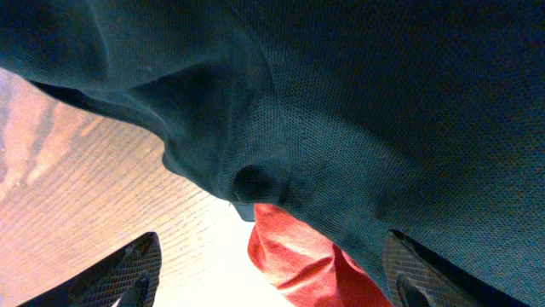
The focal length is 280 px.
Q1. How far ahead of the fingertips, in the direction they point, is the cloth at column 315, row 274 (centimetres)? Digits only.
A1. 2.2

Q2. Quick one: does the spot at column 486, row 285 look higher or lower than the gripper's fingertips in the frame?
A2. lower

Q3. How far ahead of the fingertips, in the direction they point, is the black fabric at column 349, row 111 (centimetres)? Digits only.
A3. 1.8

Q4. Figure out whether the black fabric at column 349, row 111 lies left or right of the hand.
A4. right

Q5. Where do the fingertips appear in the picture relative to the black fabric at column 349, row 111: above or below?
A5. below

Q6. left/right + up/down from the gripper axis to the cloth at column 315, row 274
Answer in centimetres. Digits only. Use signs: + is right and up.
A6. [+2.1, -3.4]

